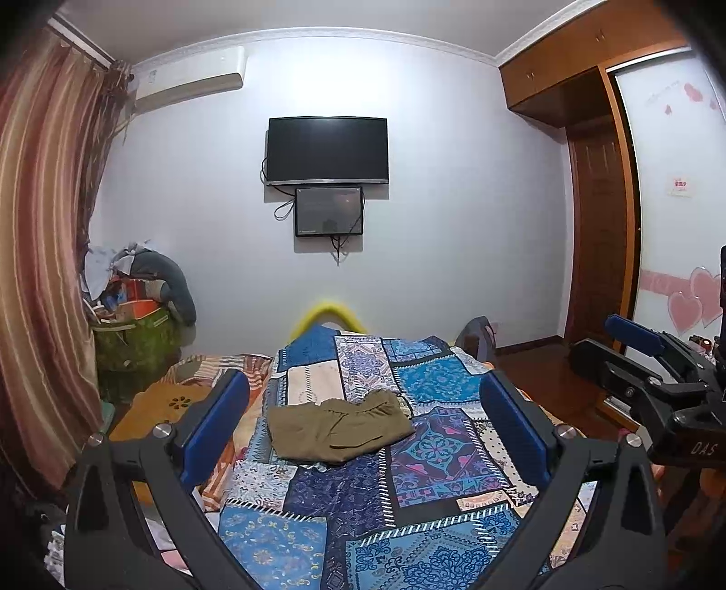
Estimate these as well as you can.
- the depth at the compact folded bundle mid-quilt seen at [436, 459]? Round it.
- Depth: 43 cm.
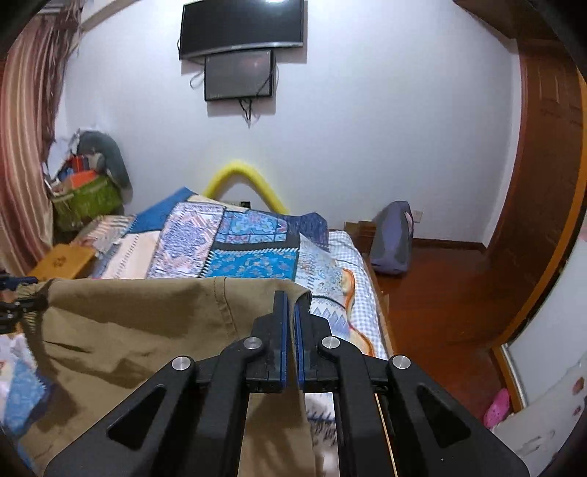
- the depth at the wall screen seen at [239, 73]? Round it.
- Depth: 101 cm.
